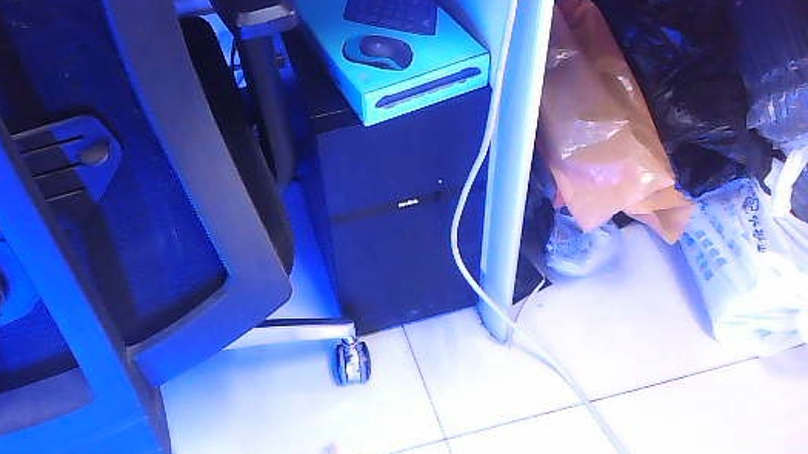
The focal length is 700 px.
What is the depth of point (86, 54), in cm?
46.3
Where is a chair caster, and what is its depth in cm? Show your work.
Location: (351, 350)
Edges: (352, 339), (352, 383)
Apparent size = 383 - 339 = 44 px
Real size: about 6.5 cm
Distance from the camera = focal length * real size / apparent size = 700 * 6.5 / 44 = 103.4 cm
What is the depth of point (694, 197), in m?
0.999
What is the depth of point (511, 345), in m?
1.057
